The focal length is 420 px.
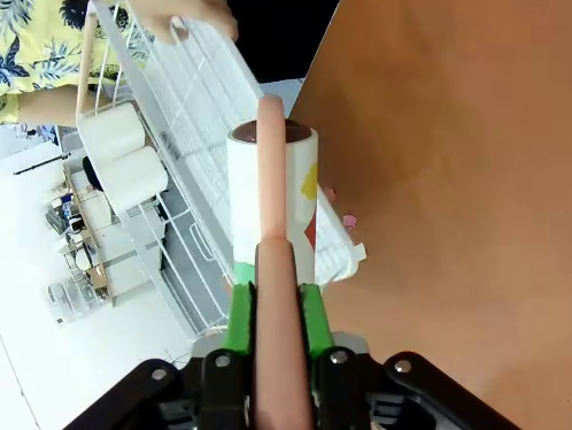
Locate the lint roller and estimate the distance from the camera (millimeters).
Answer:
(273, 192), 177 millimeters

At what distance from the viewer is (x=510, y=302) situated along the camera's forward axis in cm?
39.2

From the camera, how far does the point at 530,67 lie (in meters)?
0.289

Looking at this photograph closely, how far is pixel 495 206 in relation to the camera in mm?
367

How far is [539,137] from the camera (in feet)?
1.004

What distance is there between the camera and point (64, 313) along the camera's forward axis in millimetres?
4192

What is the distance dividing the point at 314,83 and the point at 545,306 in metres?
0.377

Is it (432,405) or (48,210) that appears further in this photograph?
(48,210)

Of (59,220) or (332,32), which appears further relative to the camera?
(59,220)

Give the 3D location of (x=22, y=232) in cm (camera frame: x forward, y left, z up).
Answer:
(426.6, 313.3, -23.9)

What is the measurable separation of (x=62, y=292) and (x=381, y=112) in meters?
4.759

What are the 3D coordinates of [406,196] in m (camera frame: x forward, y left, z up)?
(0.461, -0.137, 0.021)

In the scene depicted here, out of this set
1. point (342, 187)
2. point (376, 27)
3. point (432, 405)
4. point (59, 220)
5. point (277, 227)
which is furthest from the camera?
point (59, 220)

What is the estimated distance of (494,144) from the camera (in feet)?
1.131

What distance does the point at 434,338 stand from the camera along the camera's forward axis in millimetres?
518

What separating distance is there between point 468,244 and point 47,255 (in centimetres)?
495.0

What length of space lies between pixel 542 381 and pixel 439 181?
10.25 inches

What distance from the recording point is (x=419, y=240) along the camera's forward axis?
472mm
